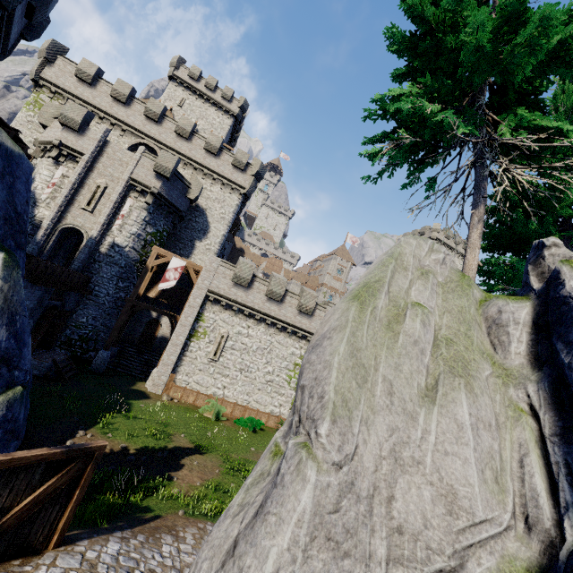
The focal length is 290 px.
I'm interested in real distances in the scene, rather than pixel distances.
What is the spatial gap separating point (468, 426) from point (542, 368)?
118 centimetres

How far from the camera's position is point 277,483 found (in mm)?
1962

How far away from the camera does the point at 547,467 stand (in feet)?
7.22

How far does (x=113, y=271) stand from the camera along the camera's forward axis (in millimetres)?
22328

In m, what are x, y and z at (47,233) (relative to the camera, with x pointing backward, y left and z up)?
(-20.59, 17.22, 3.83)

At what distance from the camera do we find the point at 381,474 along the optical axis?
2062 millimetres

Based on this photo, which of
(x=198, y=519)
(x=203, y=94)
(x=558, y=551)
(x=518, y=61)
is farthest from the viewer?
(x=203, y=94)

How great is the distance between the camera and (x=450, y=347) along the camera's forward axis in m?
2.96

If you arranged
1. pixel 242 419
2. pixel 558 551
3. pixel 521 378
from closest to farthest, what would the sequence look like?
1. pixel 558 551
2. pixel 521 378
3. pixel 242 419

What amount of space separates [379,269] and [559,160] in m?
5.96

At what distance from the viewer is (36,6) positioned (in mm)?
12031

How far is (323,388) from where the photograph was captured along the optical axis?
2350 mm

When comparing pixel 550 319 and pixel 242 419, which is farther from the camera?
pixel 242 419

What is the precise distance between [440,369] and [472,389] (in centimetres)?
29

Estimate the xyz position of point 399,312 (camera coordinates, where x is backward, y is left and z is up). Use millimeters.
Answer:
(-3223, -1274, -297)

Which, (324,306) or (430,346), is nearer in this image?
(430,346)

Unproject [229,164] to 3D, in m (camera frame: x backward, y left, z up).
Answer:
(-29.81, 5.92, 12.72)

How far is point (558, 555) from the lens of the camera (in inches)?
71.7

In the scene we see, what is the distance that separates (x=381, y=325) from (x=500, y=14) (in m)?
7.04

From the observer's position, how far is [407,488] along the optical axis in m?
2.04

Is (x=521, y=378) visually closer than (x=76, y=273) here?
Yes

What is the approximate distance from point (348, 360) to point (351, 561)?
51.8 inches

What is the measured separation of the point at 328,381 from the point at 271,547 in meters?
1.10
